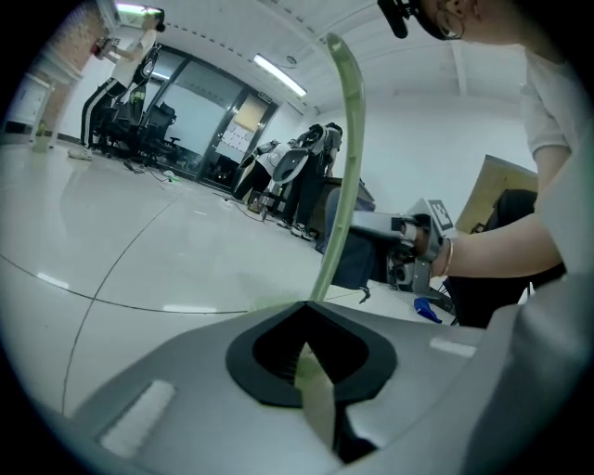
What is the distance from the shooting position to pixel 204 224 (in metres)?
0.557

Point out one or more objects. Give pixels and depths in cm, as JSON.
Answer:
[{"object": "thin curved handle", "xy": [352, 168], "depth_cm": 12.4}]

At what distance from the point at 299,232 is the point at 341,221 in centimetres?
120.3

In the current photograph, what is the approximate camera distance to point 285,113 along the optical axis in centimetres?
270.5

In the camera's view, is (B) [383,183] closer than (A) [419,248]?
No

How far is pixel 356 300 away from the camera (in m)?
0.473

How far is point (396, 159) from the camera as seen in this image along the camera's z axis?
1.382m

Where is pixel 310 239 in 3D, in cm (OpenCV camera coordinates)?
(10.2, 4.1, 135.8)

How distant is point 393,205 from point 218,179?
10.692 ft

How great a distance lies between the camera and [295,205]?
1.615m

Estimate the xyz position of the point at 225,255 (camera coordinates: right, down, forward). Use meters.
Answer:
(-0.226, 0.061, 0.398)

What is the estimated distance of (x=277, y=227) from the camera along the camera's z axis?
4.467 ft

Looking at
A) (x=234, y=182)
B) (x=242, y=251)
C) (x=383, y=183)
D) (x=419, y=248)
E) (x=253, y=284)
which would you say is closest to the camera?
(x=419, y=248)

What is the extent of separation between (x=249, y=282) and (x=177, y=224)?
368 millimetres

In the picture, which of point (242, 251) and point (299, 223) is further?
point (299, 223)

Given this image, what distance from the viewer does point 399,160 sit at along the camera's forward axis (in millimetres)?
1356

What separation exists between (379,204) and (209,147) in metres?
3.295

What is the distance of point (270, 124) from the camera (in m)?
2.670
